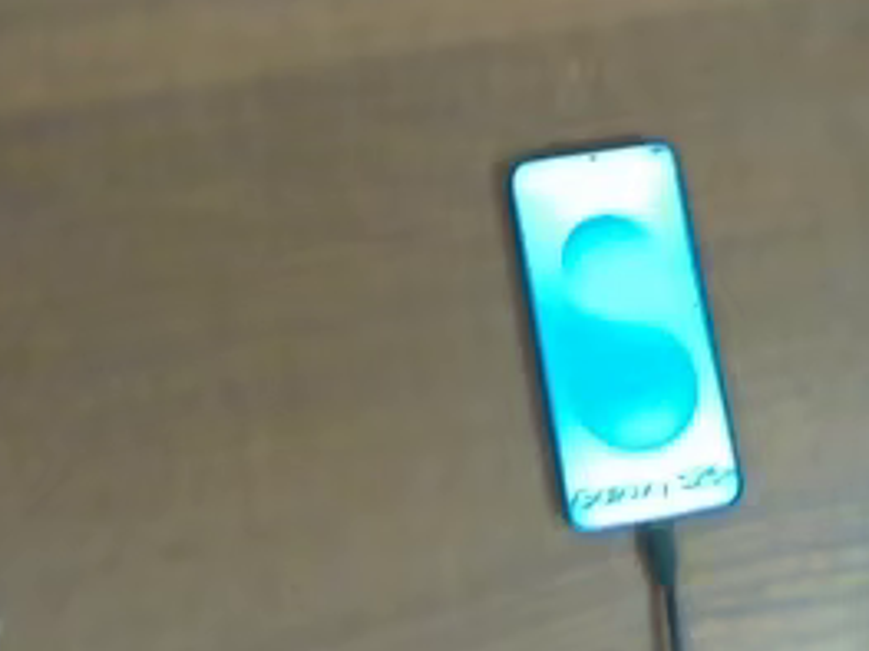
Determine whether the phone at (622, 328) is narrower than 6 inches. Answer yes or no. yes
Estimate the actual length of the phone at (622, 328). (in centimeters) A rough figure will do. 16 centimeters
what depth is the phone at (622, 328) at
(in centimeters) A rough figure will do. 46 centimeters
